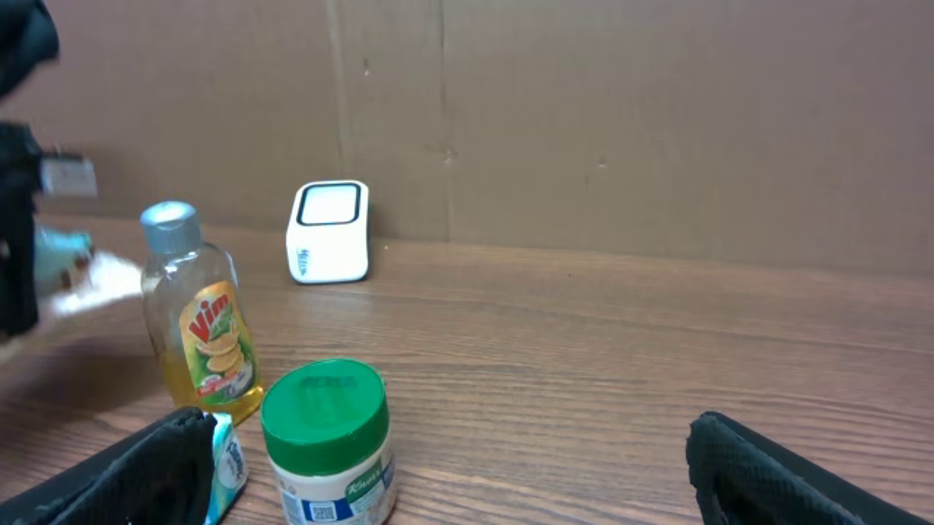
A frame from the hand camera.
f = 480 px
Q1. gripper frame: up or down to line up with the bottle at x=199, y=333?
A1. down

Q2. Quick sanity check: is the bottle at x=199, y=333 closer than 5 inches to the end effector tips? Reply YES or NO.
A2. NO

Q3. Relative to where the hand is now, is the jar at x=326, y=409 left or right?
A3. left

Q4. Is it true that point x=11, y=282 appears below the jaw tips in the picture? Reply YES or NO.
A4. NO

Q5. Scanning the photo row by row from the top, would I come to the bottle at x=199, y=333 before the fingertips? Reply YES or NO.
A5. YES

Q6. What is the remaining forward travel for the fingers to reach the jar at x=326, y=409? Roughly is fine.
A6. 5 inches

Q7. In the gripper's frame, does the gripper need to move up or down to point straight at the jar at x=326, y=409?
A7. down

